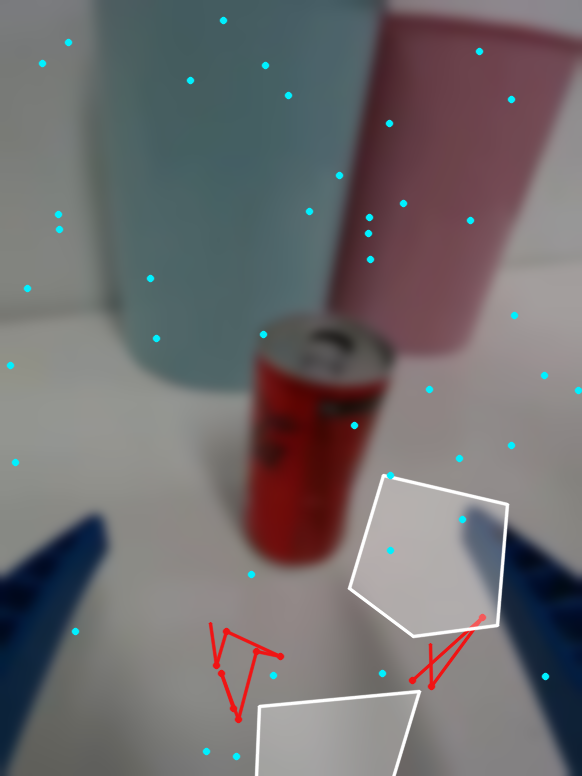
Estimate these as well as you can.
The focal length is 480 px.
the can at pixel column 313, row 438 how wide 4.6 centimeters
